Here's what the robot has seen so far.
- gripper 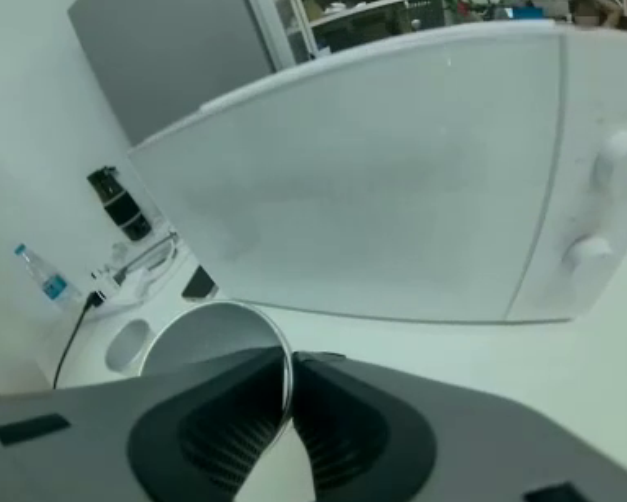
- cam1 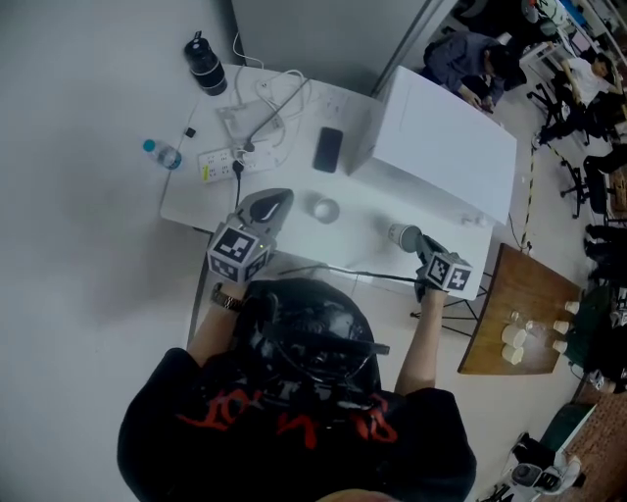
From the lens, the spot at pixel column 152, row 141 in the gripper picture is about 0.182 metres away.
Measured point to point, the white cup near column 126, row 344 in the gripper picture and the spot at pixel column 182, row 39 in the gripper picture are 0.636 metres apart.
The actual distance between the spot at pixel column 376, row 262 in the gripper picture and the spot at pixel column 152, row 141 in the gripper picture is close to 0.229 metres.
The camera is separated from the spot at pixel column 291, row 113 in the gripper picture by 0.137 metres.
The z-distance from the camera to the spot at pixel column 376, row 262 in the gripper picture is 0.211 metres.
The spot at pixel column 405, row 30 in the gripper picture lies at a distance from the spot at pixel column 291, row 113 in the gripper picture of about 3.122 metres.
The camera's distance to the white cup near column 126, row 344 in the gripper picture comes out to 0.268 metres.
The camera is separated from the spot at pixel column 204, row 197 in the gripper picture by 0.215 metres.
